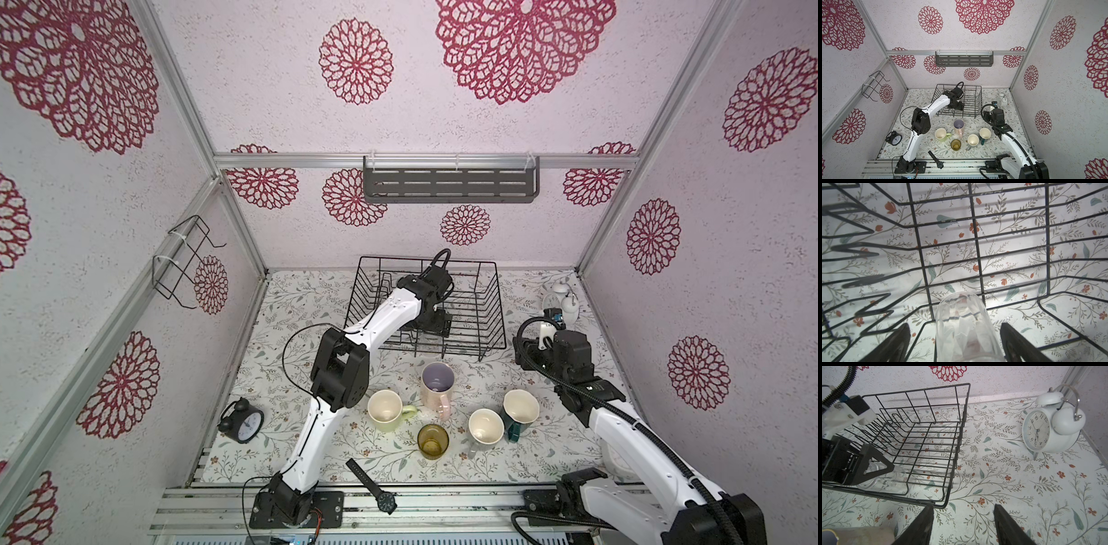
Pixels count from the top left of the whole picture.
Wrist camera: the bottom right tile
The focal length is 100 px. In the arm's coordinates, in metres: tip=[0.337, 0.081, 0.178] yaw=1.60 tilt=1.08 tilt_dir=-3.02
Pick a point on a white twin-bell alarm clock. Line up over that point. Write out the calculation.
White twin-bell alarm clock: pixel (1046, 431)
Where the gripper would land: (976, 520)
Offset right in the picture: about 0.180 m
Offset up in the picture: about 0.155 m
Picture right, in the arm's axes = (cos(yaw), sin(yaw)) = (cos(1.60), sin(1.60)) = (-0.029, 1.000)
Picture up, in the arm's axes = (-sin(yaw), cos(yaw)) = (-1.000, -0.029)
Move = offset right * picture right + offset up * picture up = 0.180 * (-0.029, 1.000) + 0.155 * (-1.000, -0.029) = (-0.160, 0.176) m
Goal = tip + move = (0.337, 0.081) + (-0.160, 0.176) = (0.177, 0.257) m
Length of the move = sqrt((-0.160)^2 + 0.176^2) = 0.238 m
Lined up before moving (within 0.02 m)? 0.238 >= 0.02, so no
